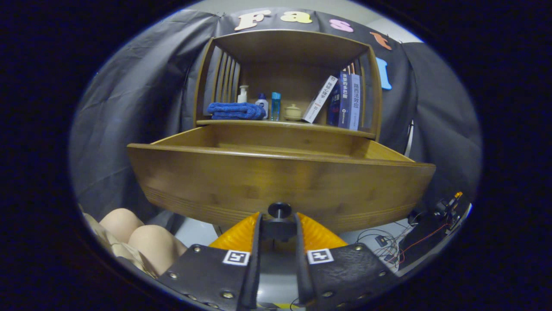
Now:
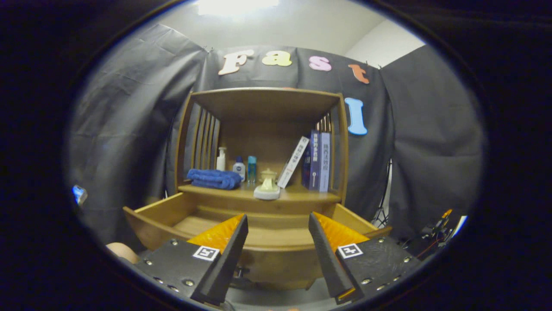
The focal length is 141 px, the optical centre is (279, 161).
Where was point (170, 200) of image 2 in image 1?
[190, 132]
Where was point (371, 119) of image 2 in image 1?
[395, 78]
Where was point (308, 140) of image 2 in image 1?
[337, 79]
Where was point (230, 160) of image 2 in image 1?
[251, 99]
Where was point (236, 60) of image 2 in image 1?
[253, 18]
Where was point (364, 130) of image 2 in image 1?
[389, 86]
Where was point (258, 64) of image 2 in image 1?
[276, 21]
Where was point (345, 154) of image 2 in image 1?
[377, 91]
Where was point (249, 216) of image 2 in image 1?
[274, 150]
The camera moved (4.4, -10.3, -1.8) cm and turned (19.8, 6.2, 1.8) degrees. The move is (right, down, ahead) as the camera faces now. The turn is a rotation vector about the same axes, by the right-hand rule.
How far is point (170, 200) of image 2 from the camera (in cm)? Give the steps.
Match in image 1: (190, 132)
Lens distortion: too large to triangulate
Estimated depth: about 31.5 cm
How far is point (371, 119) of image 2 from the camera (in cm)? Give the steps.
Match in image 1: (395, 78)
Lens distortion: too large to triangulate
Estimated depth: about 84.1 cm
